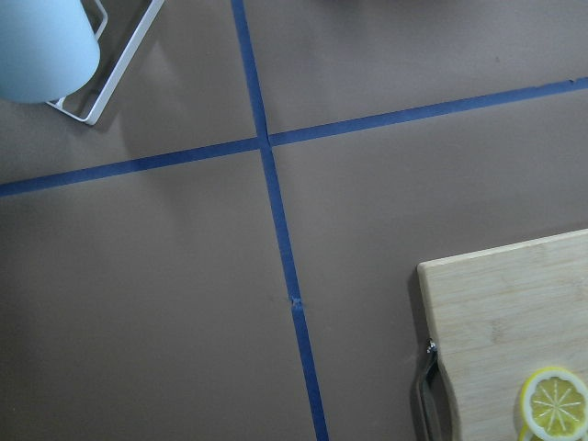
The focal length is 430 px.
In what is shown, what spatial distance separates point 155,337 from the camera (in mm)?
349

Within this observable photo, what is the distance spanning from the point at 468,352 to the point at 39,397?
349 mm

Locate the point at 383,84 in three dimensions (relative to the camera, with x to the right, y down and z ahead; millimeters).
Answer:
(75, -116, 358)

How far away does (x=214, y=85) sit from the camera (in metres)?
0.352

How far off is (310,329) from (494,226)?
178 millimetres

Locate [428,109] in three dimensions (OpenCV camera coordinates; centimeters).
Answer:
(11.3, -9.5, 36.0)

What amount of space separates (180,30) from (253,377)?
0.292m

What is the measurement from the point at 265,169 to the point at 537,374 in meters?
0.277

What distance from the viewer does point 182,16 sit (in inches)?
13.81

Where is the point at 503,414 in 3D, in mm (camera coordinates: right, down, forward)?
(171, 157, 346)

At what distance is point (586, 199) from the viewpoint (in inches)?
14.36

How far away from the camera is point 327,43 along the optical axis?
1.167 feet

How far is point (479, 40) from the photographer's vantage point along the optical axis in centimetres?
36.1

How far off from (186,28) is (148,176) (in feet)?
0.415

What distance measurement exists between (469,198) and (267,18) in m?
0.226

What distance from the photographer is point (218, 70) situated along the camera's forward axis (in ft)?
1.155

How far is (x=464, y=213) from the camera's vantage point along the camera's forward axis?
360 millimetres

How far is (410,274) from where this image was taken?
1.175 ft
